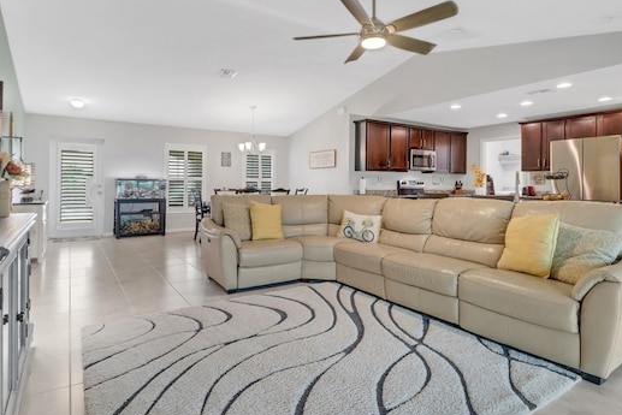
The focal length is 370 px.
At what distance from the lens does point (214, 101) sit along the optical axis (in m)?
6.82

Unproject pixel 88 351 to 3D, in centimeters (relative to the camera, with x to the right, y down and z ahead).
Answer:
(-148, 96, 243)

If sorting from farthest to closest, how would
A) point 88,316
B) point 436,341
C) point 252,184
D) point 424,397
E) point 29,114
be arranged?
point 252,184, point 29,114, point 88,316, point 436,341, point 424,397

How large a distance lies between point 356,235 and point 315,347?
1991mm

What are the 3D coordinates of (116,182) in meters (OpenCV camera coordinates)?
(-4.03, -0.52, 7.53)

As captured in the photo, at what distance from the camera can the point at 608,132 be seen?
5629mm

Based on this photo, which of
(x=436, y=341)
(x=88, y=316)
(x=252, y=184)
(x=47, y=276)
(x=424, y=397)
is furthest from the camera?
(x=252, y=184)

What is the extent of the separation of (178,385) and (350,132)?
558 cm

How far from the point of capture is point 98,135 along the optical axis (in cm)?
740

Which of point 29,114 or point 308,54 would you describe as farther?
point 29,114

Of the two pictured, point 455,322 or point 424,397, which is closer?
point 424,397

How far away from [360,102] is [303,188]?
2.51 metres

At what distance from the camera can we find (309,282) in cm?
420

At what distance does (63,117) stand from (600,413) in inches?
339

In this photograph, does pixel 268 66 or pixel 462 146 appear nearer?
pixel 268 66

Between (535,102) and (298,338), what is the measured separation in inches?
200

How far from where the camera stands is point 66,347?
8.36 ft

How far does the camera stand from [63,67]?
518cm

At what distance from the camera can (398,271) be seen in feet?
10.7

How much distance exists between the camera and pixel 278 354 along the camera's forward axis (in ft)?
7.82

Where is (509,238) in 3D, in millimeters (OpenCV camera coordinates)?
(1577, 249, 2934)

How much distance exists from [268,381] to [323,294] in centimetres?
166

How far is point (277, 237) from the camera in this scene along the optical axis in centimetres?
433
